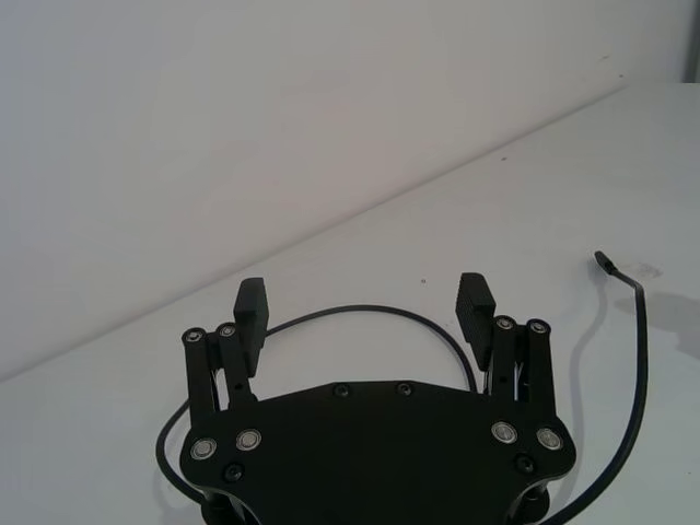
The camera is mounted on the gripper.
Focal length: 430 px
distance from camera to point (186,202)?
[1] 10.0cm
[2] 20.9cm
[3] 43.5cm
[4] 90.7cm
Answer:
3
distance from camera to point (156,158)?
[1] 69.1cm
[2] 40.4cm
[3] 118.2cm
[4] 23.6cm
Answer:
2
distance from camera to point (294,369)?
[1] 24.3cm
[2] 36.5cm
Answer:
2
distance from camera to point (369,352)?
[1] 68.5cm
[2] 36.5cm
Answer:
2
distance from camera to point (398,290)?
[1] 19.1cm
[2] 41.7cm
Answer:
2
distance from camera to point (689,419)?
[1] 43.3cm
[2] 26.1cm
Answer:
2
